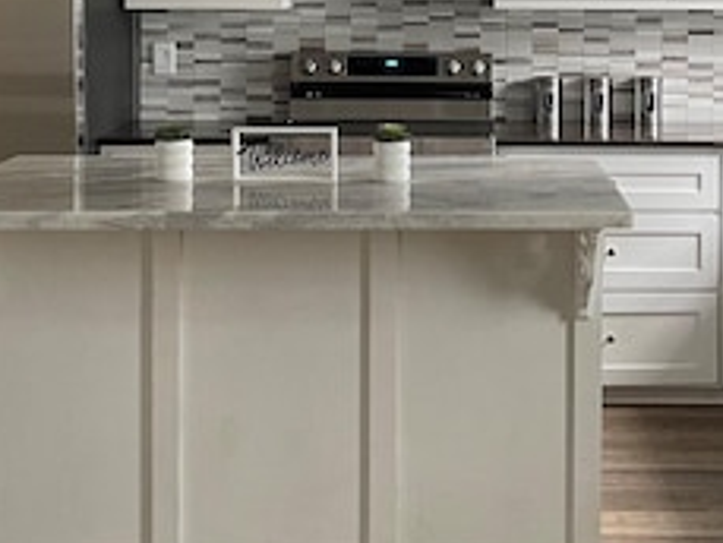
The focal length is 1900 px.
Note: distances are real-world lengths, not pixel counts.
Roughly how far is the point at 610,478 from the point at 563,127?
1.75 m

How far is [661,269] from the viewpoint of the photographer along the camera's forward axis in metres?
6.41

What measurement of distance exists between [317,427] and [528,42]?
115 inches

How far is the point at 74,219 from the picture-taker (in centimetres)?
407

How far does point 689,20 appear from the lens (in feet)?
22.7

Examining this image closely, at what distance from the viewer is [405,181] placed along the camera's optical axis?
14.9 ft

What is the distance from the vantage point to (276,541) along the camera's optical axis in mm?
4468

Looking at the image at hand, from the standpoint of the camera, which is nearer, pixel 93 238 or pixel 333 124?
pixel 93 238

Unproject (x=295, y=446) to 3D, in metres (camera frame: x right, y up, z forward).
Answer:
(-0.15, -0.40, 4.44)

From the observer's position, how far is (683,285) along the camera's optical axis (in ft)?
21.0

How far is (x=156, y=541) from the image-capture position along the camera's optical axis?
447cm

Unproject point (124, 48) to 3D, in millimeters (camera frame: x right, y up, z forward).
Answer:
(-844, 797, 6815)

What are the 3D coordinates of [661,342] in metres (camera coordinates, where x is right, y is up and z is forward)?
(1.02, -0.24, 6.43)

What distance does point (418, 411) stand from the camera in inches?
174

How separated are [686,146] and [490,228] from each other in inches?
92.2

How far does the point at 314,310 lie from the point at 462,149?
189 cm

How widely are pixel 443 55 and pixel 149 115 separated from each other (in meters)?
1.14

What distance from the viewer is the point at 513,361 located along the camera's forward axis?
14.4ft

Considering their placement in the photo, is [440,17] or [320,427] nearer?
[320,427]

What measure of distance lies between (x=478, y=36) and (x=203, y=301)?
2.88 metres

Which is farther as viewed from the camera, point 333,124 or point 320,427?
point 333,124
